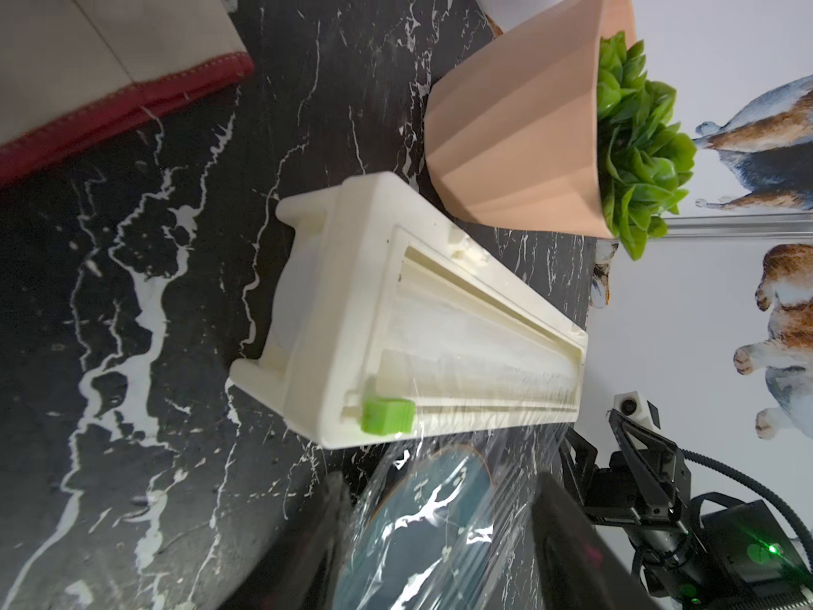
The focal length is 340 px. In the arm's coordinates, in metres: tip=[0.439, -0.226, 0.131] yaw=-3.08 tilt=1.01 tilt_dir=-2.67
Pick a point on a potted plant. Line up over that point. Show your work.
Potted plant: pixel (518, 136)
Where the gripper would land: (354, 449)
Offset right in the picture ≈ 0.115 m
Offset up in the picture ≈ 0.121 m
Picture right, in the arm's axes = (cos(yaw), sin(yaw)) = (cos(-3.08), sin(-3.08)) = (-0.998, -0.062)
Picture up, in the arm's axes = (-sin(yaw), cos(yaw)) = (0.062, -0.998)
Move = offset right × picture right + offset up × picture up = 0.115 × (-0.998, -0.062) + 0.121 × (0.062, -0.998) = (-0.107, -0.128) m
Goal = tip + move = (0.439, -0.226) + (-0.107, -0.128) = (0.332, -0.354) m
Length of the move = √((-0.107)² + (-0.128)²) = 0.167 m
Lined up to begin with (within 0.02 m)? 0.167 ≥ 0.02, so no
